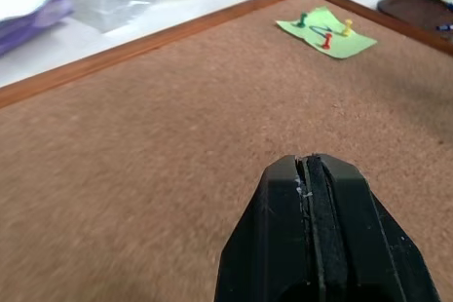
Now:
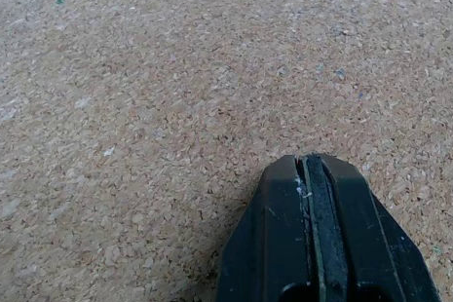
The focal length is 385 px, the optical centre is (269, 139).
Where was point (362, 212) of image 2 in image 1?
on the gripper
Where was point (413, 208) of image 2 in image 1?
hidden
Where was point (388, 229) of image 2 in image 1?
on the gripper
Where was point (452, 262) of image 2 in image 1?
hidden
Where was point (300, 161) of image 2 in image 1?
on the gripper
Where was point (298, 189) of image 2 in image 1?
on the gripper
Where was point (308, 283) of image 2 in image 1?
on the gripper
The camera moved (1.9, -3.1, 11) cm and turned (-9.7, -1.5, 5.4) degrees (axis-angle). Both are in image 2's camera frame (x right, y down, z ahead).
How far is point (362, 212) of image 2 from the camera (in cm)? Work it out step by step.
Match in image 1: it moves with the camera, so can't triangulate
Depth by eye ≈ 7.1 cm
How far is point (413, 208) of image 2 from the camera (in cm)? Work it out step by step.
Match in image 1: hidden, so can't triangulate
Depth by eye ≈ 10.2 cm
